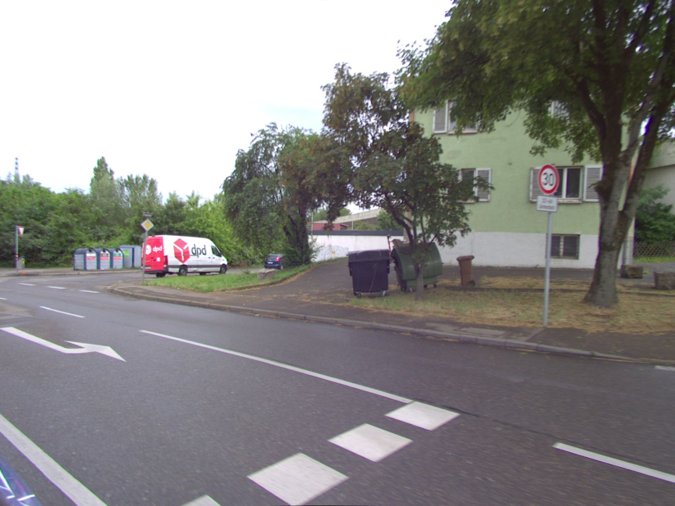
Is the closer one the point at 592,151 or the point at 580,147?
the point at 592,151

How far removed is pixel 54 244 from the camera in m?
37.1

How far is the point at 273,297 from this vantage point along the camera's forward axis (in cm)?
1424

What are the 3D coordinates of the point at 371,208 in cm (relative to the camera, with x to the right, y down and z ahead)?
(116, -147, 1446)

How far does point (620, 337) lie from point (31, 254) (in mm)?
44539

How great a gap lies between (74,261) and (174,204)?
33.1 ft

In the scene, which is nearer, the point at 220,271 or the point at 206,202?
the point at 220,271

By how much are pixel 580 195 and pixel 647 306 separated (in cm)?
1253

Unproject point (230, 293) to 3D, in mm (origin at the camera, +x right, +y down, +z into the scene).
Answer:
(-3994, 1469, 15509)

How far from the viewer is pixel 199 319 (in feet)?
34.9

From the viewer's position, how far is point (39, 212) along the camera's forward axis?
4043 centimetres

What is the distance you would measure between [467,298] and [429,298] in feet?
3.42

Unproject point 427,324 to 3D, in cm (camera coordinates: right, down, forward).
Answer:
(192, 148, 907)

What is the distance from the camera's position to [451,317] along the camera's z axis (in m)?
9.93

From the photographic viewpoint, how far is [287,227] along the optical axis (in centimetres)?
2122

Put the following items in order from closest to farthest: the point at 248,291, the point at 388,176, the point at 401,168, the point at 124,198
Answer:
the point at 388,176, the point at 401,168, the point at 248,291, the point at 124,198

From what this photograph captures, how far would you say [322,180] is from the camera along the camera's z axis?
1009 cm

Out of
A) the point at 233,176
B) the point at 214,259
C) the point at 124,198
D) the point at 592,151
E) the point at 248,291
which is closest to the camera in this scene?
the point at 592,151

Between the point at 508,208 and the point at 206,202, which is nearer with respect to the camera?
the point at 508,208

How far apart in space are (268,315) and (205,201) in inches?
1378

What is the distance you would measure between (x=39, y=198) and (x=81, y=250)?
29.7 ft

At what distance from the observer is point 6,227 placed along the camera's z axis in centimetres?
4058

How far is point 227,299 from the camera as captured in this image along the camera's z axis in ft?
45.9
